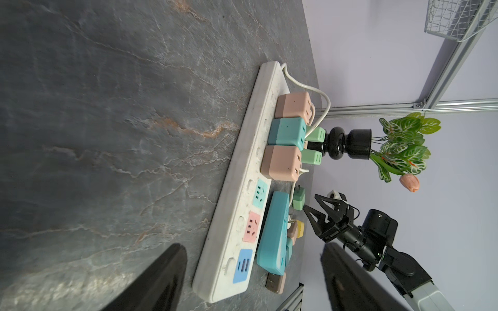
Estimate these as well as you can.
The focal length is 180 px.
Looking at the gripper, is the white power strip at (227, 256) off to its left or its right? left
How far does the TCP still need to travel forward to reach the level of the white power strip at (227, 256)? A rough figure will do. about 6 cm
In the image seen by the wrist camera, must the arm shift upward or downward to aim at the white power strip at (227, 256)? down
